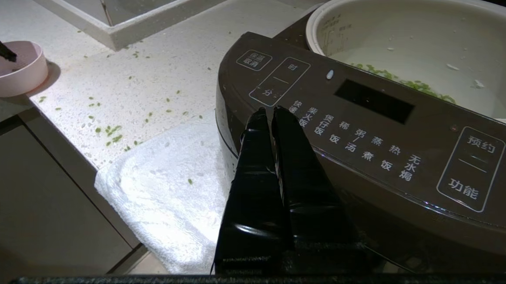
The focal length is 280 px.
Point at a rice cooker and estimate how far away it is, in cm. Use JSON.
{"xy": [363, 145], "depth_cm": 14.6}
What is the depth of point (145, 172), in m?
0.364
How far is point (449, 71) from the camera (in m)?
0.363
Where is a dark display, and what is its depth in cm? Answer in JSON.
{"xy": [374, 102], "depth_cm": 16.4}
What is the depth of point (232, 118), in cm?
17.8
